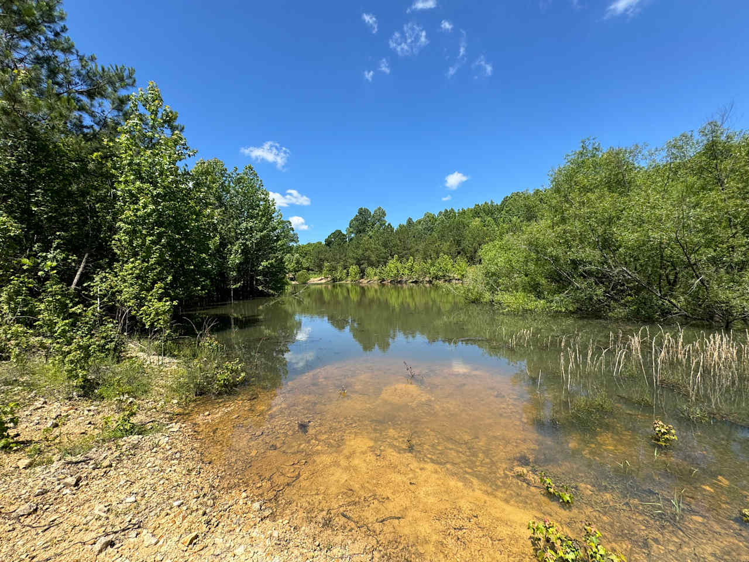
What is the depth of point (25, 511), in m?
3.262
